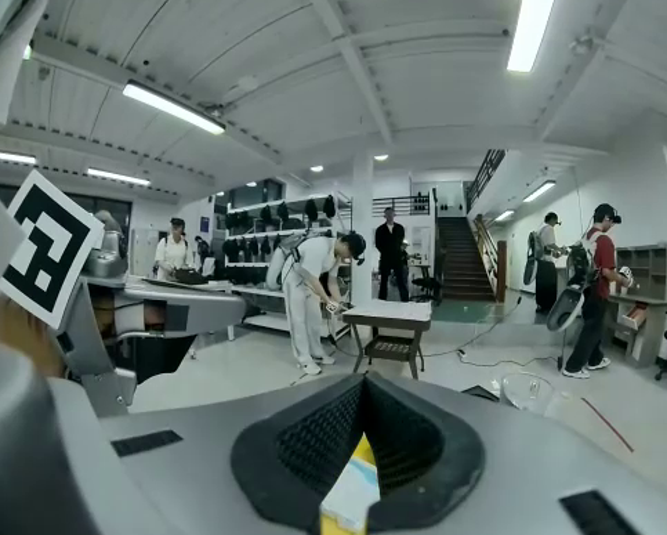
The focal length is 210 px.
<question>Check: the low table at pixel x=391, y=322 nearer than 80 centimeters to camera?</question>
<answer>No</answer>
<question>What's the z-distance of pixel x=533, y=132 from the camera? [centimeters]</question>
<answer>161.0 centimeters</answer>
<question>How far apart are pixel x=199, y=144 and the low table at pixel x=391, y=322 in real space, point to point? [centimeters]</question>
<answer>367.9 centimeters</answer>
